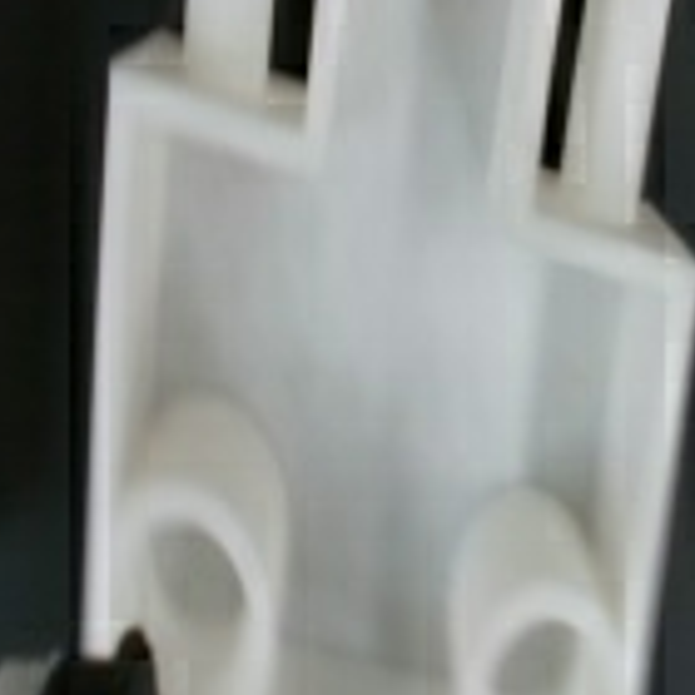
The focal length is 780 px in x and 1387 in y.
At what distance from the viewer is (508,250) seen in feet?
0.524

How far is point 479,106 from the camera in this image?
15.5 centimetres

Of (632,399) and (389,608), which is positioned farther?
(389,608)

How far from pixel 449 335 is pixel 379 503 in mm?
26

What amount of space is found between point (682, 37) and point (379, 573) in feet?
0.297

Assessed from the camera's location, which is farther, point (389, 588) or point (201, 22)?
point (389, 588)

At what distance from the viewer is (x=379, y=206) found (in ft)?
0.524

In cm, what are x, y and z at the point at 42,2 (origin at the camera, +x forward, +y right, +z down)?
(15.8, -5.8, -3.8)

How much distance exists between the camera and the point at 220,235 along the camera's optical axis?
0.533ft

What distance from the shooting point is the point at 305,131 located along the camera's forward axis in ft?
0.447

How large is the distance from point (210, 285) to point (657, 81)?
0.310ft

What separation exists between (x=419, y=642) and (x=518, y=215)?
0.220ft

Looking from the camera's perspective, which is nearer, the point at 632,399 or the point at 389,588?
the point at 632,399

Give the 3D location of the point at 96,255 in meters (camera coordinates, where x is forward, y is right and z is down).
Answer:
(0.166, -0.050, -0.011)

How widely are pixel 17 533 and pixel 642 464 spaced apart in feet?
0.426

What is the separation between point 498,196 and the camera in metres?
0.158

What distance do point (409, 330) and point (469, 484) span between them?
0.078ft

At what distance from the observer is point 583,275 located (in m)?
0.160

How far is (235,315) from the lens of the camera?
0.542 ft

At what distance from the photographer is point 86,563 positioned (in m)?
0.178

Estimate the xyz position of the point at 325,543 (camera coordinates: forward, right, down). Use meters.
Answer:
(0.173, -0.005, 0.024)
